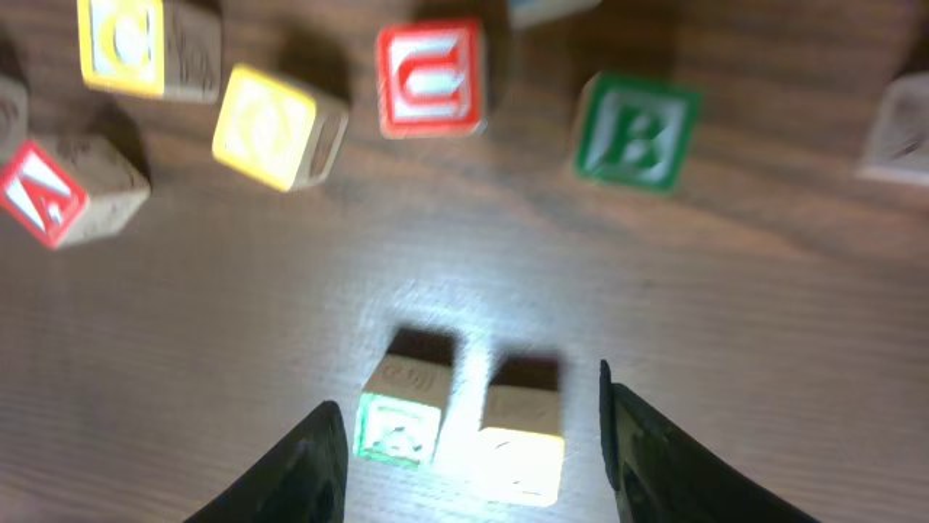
Projected onto the approach axis, the distance from the fingertips to the yellow block at column 121, row 23 comes to 3.6in.
To aim the arm at the yellow block at column 121, row 23, jog it 4.2in to the left and 3.1in up.
